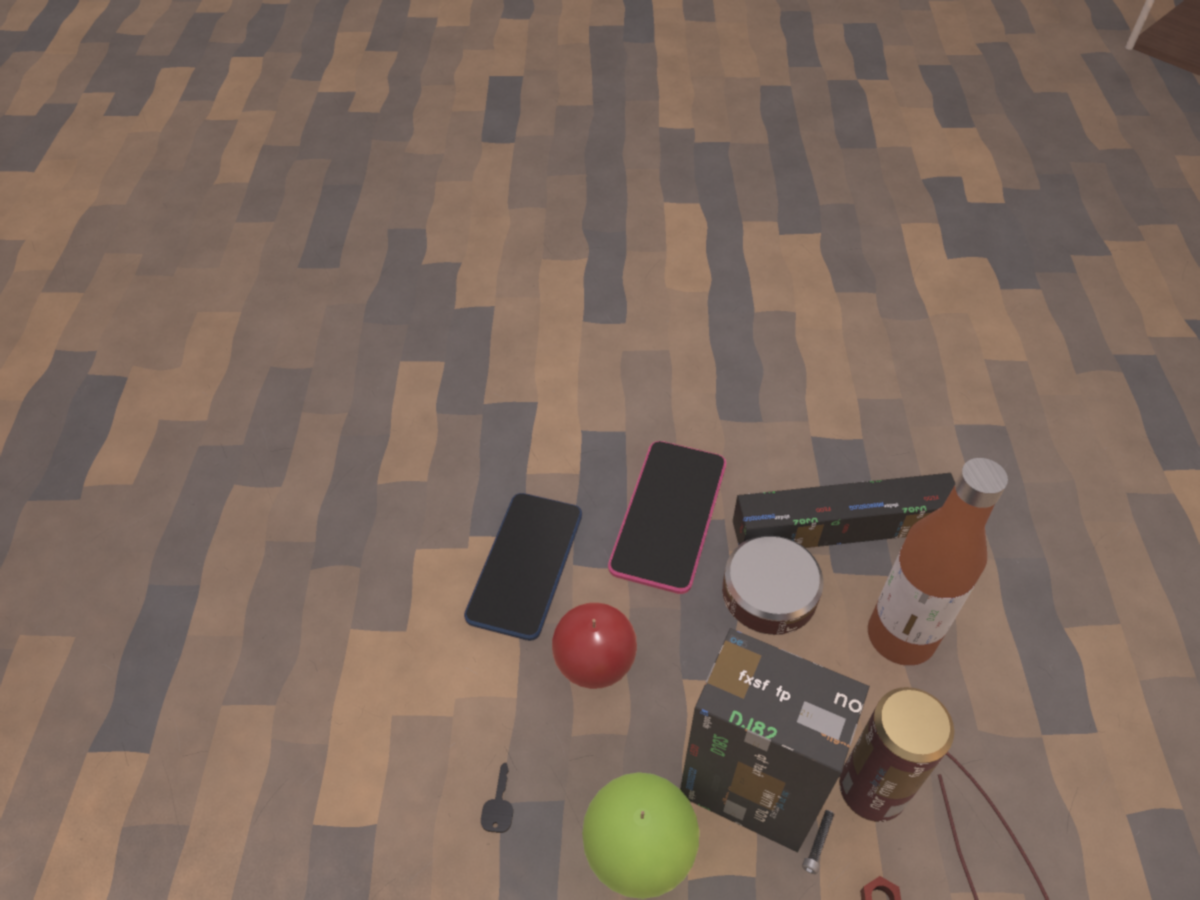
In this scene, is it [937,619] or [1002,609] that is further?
[1002,609]

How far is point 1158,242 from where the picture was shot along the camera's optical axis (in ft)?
3.780

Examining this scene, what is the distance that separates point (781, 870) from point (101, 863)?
50.9cm

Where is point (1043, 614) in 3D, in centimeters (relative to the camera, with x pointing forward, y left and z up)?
(84.5, -39.0, -14.5)

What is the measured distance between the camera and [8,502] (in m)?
0.925

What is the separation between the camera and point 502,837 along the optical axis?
73.0cm

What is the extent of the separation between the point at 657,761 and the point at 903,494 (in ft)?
1.074

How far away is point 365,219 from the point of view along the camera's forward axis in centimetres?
118.7

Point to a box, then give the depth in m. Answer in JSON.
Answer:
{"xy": [841, 510], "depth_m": 0.861}

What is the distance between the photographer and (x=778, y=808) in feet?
2.213

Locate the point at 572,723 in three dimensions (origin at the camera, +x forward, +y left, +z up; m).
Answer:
(0.786, 0.023, -0.224)

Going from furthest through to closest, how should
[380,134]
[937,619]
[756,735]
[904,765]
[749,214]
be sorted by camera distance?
1. [380,134]
2. [749,214]
3. [937,619]
4. [904,765]
5. [756,735]

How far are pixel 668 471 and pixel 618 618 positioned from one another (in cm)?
20.0

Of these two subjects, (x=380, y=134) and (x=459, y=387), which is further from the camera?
(x=380, y=134)

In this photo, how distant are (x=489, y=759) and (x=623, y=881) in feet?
0.521

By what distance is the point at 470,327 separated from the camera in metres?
1.069

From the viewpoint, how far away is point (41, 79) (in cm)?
138.7

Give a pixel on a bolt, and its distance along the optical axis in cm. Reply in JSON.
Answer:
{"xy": [818, 844], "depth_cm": 71.7}

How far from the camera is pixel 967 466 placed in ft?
2.155
